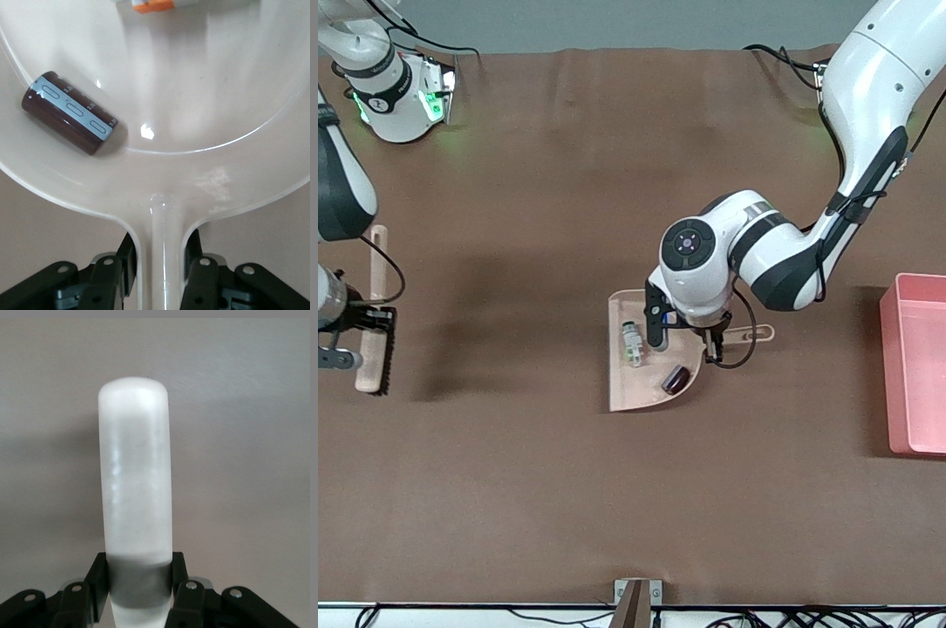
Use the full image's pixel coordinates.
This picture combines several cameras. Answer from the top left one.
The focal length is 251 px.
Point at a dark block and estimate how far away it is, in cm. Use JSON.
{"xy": [70, 120], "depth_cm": 16.3}
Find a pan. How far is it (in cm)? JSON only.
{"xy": [228, 97], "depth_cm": 18.0}
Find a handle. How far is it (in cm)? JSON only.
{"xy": [163, 245], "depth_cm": 13.9}
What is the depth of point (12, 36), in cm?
15.8
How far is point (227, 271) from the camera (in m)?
0.118
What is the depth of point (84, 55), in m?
0.173
